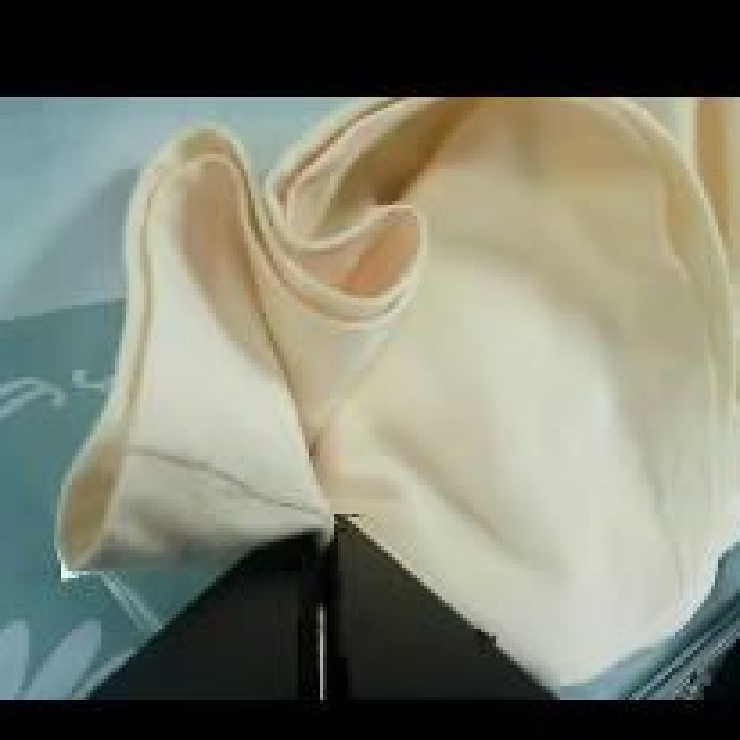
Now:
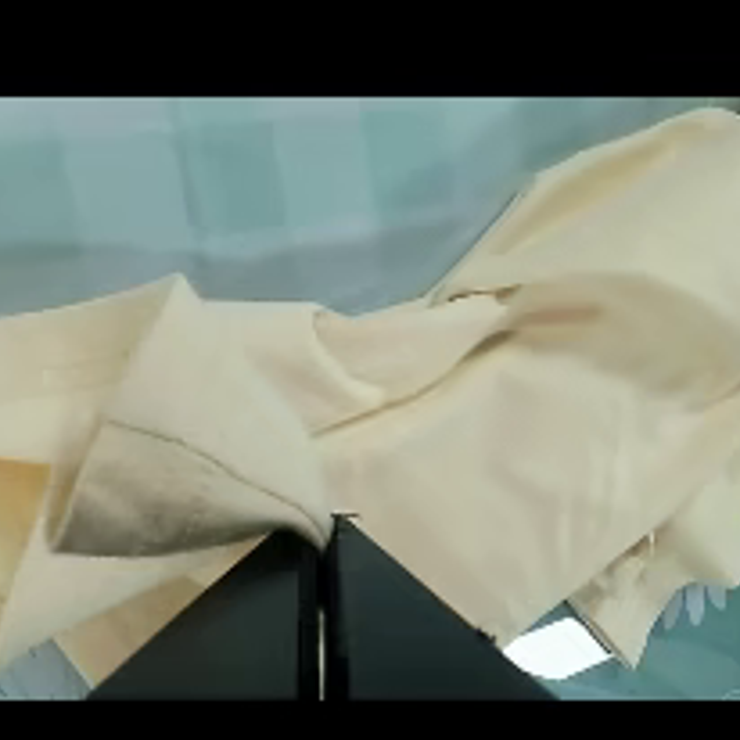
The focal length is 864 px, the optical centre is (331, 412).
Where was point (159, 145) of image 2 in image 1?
out of view
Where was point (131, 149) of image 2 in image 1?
out of view
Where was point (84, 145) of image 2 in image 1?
out of view
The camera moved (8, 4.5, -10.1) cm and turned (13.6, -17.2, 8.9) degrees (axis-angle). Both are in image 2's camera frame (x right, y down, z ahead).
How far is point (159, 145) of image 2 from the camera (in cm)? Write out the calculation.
Match in image 1: out of view, so can't triangulate
Depth ≈ 30.6 cm
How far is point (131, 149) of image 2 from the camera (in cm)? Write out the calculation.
Match in image 1: out of view, so can't triangulate
Depth ≈ 30.1 cm
